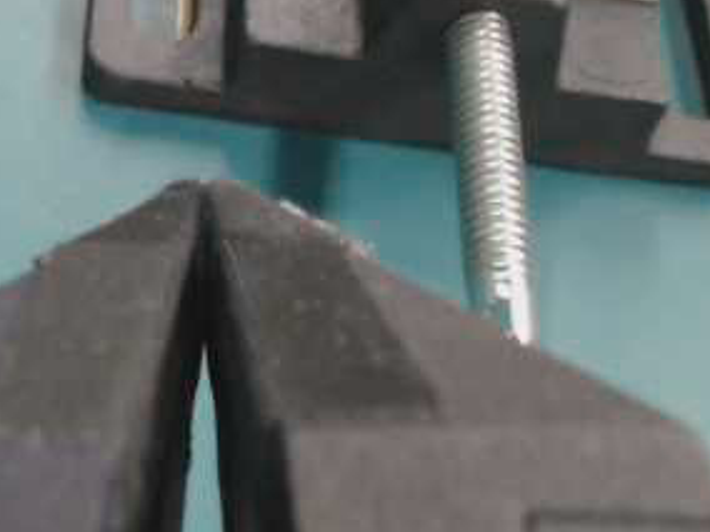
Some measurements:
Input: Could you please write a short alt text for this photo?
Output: Dark gripper fingers in front of a silvery threaded screw and a black part on a blue-green surface.
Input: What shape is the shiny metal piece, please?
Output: It is a long, thin cylinder with ridges along it.
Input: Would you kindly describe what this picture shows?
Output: A close-up view shows two dark grey gripper fingers near a shiny threaded metal screw that sticks out from a black part with grey patches, all over a blue-green surface.
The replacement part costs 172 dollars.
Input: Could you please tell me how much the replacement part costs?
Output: The replacement part costs 172 dollars.
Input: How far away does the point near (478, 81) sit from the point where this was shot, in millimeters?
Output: ~333 millimeters
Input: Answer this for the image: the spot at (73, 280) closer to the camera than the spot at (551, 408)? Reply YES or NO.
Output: NO
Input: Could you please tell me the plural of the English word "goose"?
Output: Geese
